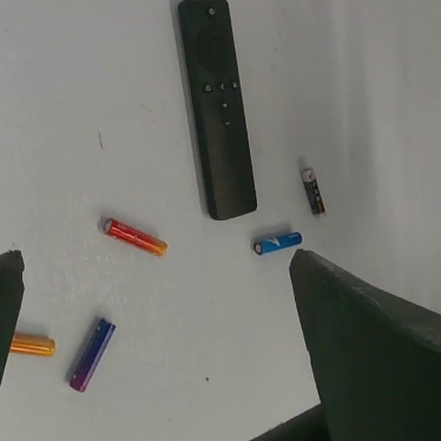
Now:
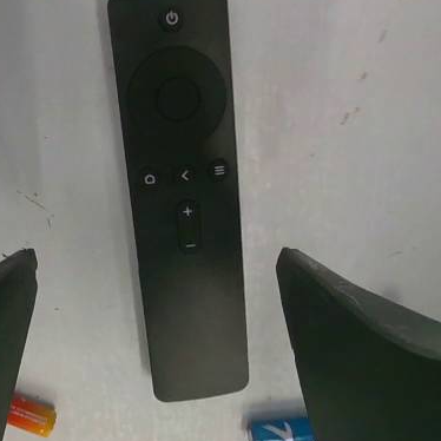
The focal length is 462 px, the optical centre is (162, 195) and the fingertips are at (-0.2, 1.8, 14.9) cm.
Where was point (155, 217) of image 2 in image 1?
[211, 108]
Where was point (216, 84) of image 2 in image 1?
[230, 43]
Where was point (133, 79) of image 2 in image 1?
[198, 38]
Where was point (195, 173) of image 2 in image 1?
[226, 86]
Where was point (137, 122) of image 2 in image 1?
[200, 59]
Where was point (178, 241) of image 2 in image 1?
[222, 120]
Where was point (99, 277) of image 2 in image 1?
[177, 152]
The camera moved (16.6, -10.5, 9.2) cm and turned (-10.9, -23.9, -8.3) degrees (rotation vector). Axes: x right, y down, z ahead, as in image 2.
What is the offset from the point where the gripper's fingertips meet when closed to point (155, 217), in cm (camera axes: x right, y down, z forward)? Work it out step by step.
Same point in image 1: (211, 108)
Lens distortion: small
Without the rotation = (211, 108) rotated by (10.9, 23.9, 8.3) degrees = (462, 15)
Parallax in x = 462 − 155 = 307 px
Pixels from centre = 462 − 162 = 300 px
Depth = (focal length × move right − pixels from centre × move ahead) / parallax = (462 × 16.6 − 300 × 9.2) / 307 = (7669.2 − 2760) / 307 = 4909.2 / 307 = 16.0 cm
Right of the camera = (x − centre x) × depth / focal length = (155 − 162) × 16.0 / 462 = -0.2 cm
Down from the camera = (y − centre y) × depth / focal length = (217 − 195) × 16.0 / 462 = 0.8 cm
Offset = (right, down, depth) − fingertips = (-0.2, 0.8, 16.0) − (-0.2, 1.8, 14.9) = (0.0, -1.0, 1.1) cm
Is that point where the fingertips would close? maybe
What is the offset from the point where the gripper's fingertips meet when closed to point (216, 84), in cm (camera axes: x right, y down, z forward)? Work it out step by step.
Same point in image 1: (230, 43)
Lens distortion: small
Without the rotation = (230, 43) rotated by (10.9, 23.9, 8.3) degrees = (511, -73)
Parallax in x = 511 − 216 = 295 px
Pixels from centre = 511 − 162 = 349 px
Depth = (focal length × move right − pixels from centre × move ahead) / parallax = (462 × 16.6 − 349 × 9.2) / 295 = (7669.2 − 3210.8) / 295 = 4458.4 / 295 = 15.1 cm
Right of the camera = (x − centre x) × depth / focal length = (216 − 162) × 15.1 / 462 = 1.8 cm
Down from the camera = (y − centre y) × depth / focal length = (84 − 195) × 15.1 / 462 = -3.6 cm
Offset = (right, down, depth) − fingertips = (1.8, -3.6, 15.1) − (-0.2, 1.8, 14.9) = (2.0, -5.4, 0.2) cm
Is that point where the fingertips would close? no
